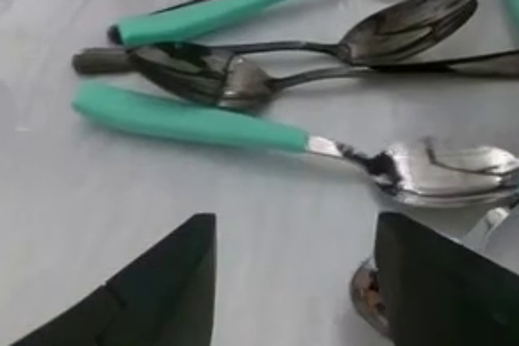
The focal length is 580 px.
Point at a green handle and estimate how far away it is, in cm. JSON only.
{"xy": [151, 116], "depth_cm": 25.6}
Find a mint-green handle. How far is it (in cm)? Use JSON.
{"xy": [175, 25], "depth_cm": 30.1}
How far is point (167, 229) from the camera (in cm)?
22.9
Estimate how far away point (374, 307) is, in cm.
19.3
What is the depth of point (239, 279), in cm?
21.2
